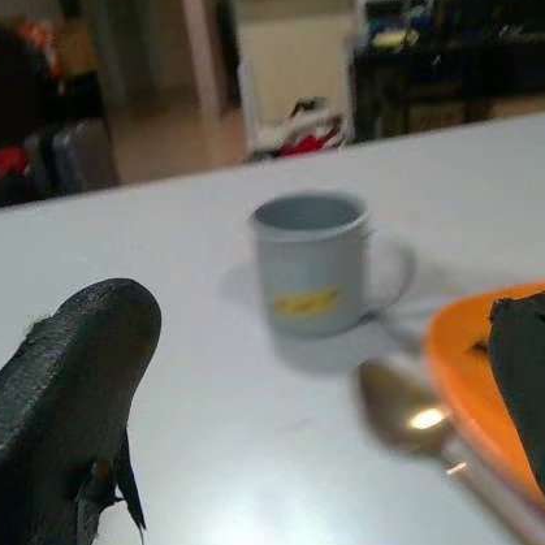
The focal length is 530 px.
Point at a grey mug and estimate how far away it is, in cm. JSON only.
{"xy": [312, 263], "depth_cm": 33.7}
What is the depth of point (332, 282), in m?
0.348
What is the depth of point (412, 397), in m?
0.286
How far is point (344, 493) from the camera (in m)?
0.252
